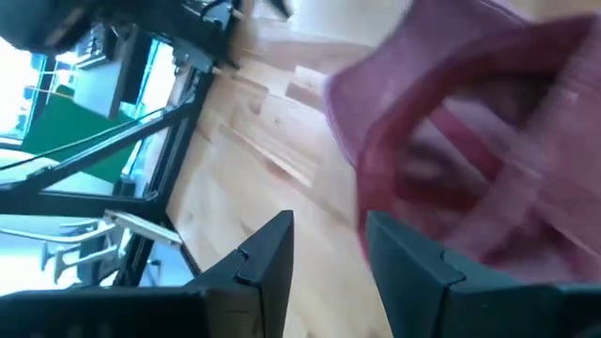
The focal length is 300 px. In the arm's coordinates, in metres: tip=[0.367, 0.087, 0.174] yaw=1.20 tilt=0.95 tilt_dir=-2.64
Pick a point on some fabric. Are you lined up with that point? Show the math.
Fabric: pixel (466, 130)
Where the gripper would land if lowered vertically: (493, 226)
Error right in the picture ≈ -0.014 m
Error up in the picture ≈ 0.079 m
Picture right, in the arm's axes = (cos(yaw), sin(yaw)) = (cos(1.20), sin(1.20)) = (0.362, 0.932)
Picture up, in the arm's axes = (-sin(yaw), cos(yaw)) = (-0.932, 0.362)
Move = error right × picture right + error up × picture up = -0.014 × (0.362, 0.932) + 0.079 × (-0.932, 0.362) = (-0.079, 0.016) m
New position = tip + move = (0.367, 0.087) + (-0.079, 0.016) = (0.288, 0.103) m
Length of the move = √((-0.079)² + 0.016²) = 0.081 m
Lined up (within 0.02 m)? 0.081 ≥ 0.02, so no
